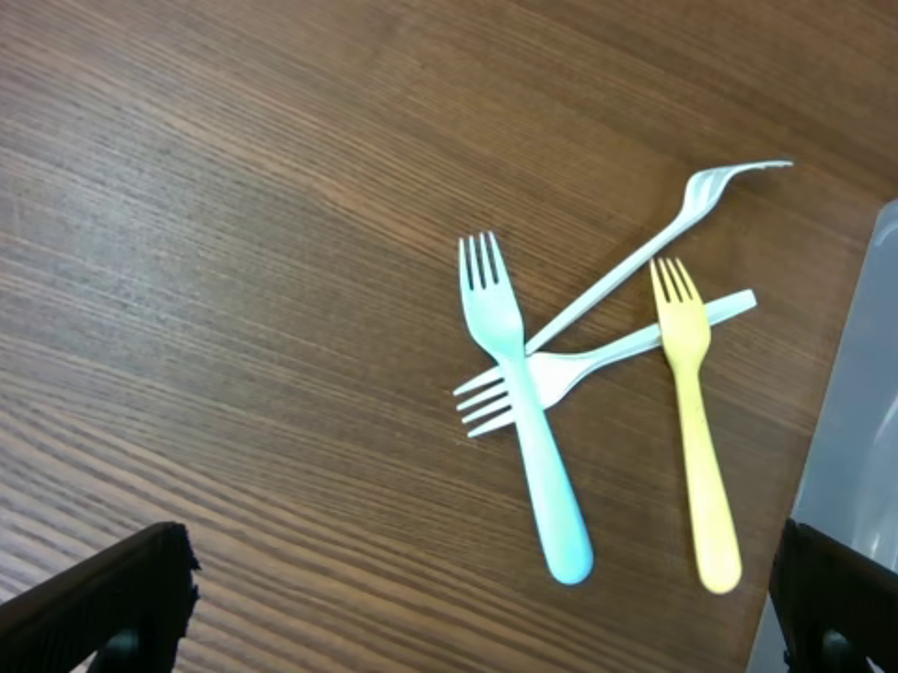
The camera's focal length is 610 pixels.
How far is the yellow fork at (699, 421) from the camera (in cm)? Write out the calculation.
Actual span ≈ 15.6 cm
Edges: (674, 261), (726, 591)
Span in the image = √((726 - 674)² + (591 - 261)²) = 334 px
Distance = focal length × actual span / span in the image = 610 × 15.6 / 334 = 28.5 cm
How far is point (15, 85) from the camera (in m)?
0.245
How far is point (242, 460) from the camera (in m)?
0.246
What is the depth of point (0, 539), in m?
0.224
